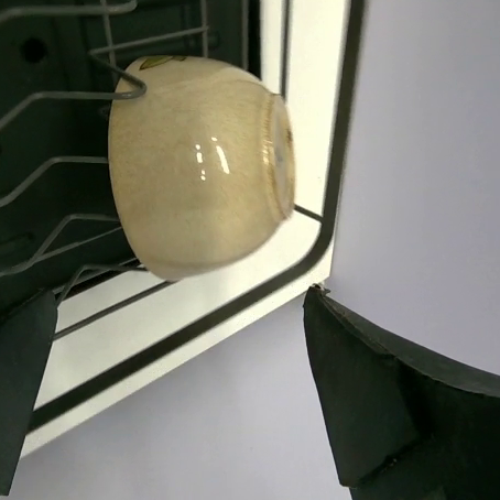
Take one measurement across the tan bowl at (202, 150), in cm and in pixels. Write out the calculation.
Physical size ≈ 9.7 cm
Edges: (191, 57), (212, 269)
Apparent size = √((212 − 191)² + (269 − 57)²) = 213 px
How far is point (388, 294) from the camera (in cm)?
49.7
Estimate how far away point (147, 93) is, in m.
0.18
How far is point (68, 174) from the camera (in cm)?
25.1
